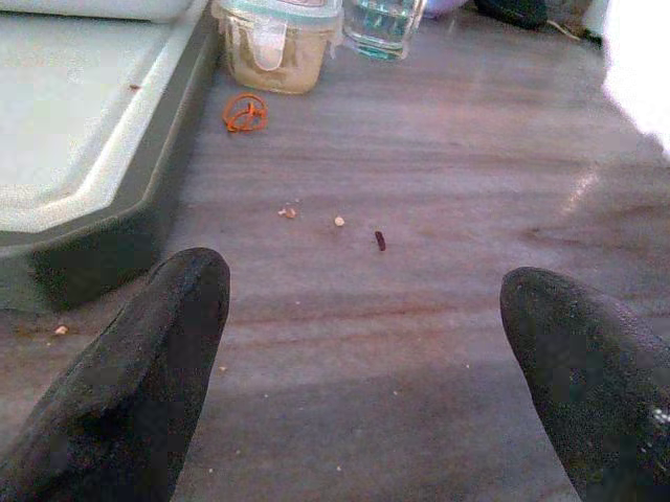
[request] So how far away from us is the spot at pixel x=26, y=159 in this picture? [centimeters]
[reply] 11.7
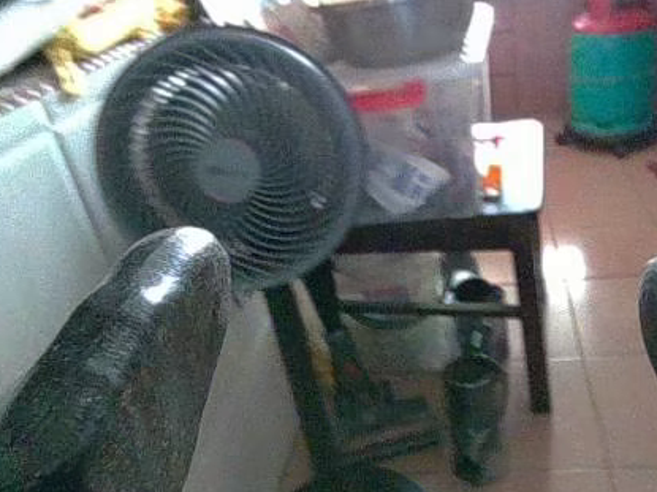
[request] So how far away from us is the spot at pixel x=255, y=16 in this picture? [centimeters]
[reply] 95.8
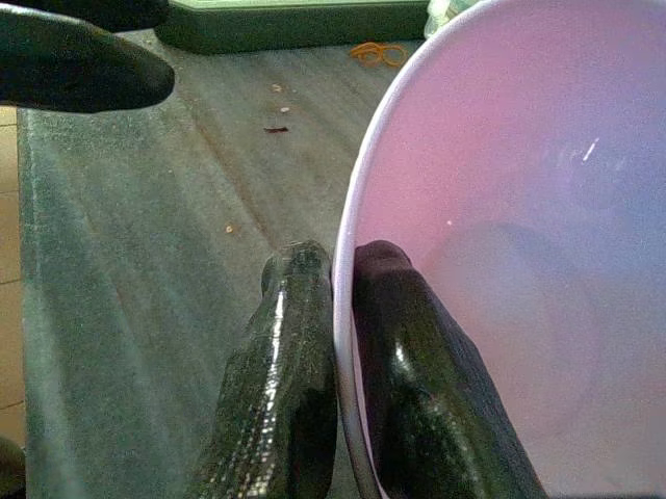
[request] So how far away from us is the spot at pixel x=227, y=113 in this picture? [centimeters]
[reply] 20.8
